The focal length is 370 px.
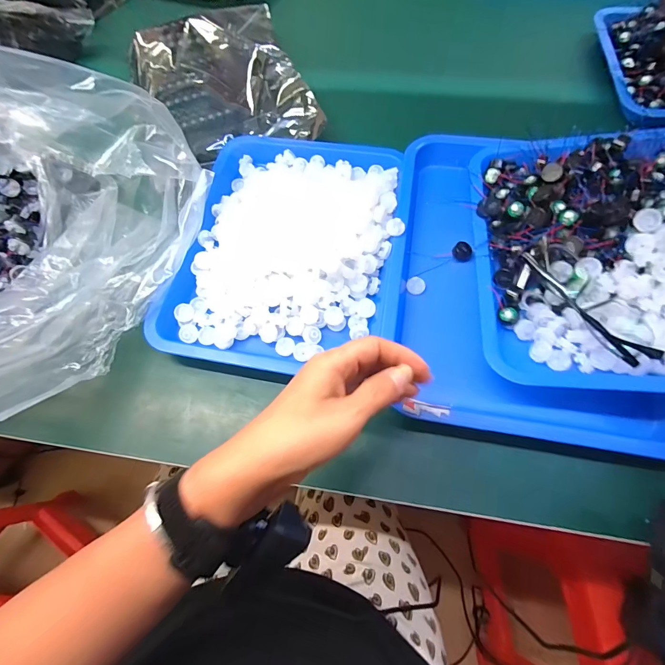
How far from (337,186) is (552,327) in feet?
0.96

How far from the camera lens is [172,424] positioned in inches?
15.23

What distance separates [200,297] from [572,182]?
1.395 feet

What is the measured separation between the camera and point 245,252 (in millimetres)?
428

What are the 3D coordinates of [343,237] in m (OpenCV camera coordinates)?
(0.012, -0.108, 0.420)

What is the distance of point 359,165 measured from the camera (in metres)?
0.50

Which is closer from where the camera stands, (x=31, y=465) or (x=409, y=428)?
(x=409, y=428)

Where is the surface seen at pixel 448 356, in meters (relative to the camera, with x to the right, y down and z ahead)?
(0.127, 0.026, 0.405)

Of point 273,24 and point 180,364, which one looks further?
point 273,24

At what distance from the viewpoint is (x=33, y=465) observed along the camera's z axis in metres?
1.10

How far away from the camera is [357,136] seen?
24.49 inches

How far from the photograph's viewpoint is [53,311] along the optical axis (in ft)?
1.16

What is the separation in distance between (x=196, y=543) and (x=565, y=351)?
356mm

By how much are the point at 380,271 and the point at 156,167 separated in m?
0.30

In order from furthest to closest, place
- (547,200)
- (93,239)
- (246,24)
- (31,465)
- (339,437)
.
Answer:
(31,465) > (246,24) > (93,239) > (547,200) > (339,437)

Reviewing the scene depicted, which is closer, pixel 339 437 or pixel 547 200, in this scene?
pixel 339 437

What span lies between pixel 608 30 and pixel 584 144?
0.32 metres

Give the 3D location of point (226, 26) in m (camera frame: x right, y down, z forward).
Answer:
(-0.178, -0.511, 0.619)

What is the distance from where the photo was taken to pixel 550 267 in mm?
375

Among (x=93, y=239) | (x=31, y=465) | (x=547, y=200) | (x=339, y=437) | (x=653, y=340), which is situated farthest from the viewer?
(x=31, y=465)

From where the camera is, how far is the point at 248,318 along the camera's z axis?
16.15 inches

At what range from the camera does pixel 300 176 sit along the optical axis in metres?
0.49

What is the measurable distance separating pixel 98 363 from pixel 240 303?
0.15m
